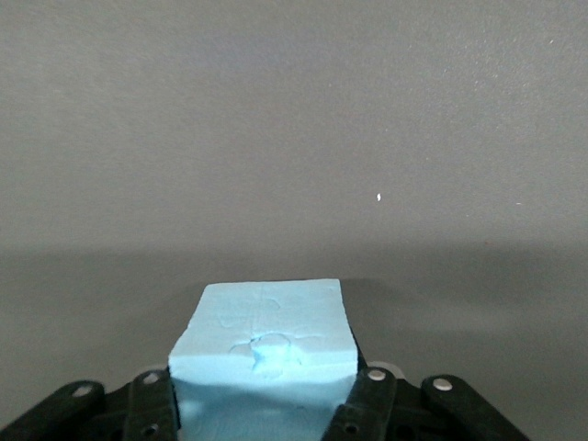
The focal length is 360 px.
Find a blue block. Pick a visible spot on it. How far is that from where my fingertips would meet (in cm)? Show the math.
Where the fingertips would meet: pixel (274, 359), depth: about 16.4 cm
Blue block: pixel (264, 357), depth: about 11.5 cm
Ahead = object depth - fingertip depth = 11.5 - 16.4 = -4.9 cm
Right of the fingertips: about 0.0 cm
Down from the fingertips: about -1.9 cm
Total distance = sqrt(ahead^2 + right^2 + down^2) = sqrt((-4.9)^2 + 0.0^2 + (-1.9)^2) = 5.3 cm
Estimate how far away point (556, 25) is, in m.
0.168
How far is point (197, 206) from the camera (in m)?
0.184
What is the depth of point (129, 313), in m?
0.194
